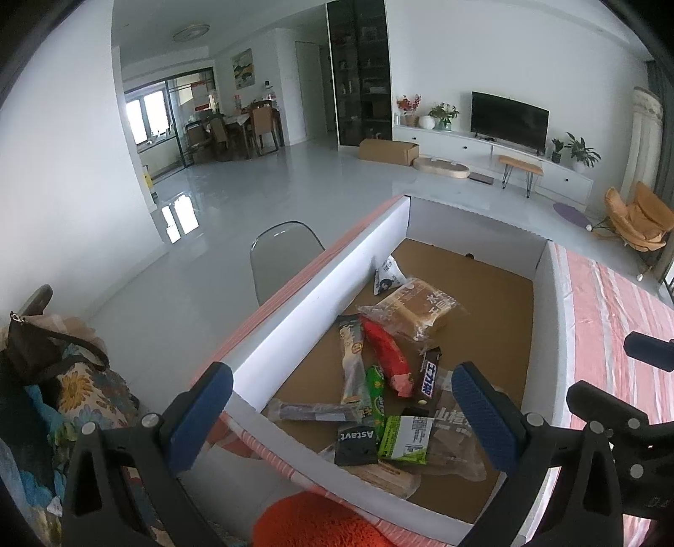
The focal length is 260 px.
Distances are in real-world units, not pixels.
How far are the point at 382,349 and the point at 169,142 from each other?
16.796ft

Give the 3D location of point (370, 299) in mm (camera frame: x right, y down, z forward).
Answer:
(46, 15, 391)

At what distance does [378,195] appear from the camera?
6.407 feet

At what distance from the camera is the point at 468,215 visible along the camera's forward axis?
40.7 cm

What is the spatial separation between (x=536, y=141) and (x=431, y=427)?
2.947 meters

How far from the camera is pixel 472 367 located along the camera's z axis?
0.090m

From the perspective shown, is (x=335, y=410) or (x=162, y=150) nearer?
(x=335, y=410)

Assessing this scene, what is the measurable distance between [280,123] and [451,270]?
4.061 m

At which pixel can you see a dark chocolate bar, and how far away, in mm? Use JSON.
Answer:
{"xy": [430, 373], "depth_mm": 274}

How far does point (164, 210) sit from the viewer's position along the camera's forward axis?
7.349ft

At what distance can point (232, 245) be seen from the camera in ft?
5.076

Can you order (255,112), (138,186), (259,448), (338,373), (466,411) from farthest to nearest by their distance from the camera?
(255,112), (138,186), (338,373), (259,448), (466,411)

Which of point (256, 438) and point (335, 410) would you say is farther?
point (335, 410)

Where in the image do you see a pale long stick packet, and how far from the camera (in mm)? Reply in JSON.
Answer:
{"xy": [351, 361], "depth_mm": 293}

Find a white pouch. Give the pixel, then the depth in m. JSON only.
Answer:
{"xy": [385, 275], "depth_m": 0.390}

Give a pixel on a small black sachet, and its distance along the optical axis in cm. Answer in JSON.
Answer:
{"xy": [356, 439], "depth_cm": 22.2}

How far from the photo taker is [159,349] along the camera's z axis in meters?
0.956

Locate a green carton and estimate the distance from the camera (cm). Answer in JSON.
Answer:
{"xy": [404, 433], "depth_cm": 22.8}

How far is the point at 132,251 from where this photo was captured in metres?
1.281

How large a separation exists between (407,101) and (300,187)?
5.402 feet

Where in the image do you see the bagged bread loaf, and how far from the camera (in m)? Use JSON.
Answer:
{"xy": [421, 309], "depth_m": 0.303}

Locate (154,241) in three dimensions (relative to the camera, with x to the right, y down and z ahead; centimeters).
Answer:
(-126.0, -32.6, 141.4)

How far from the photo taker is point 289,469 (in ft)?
0.497
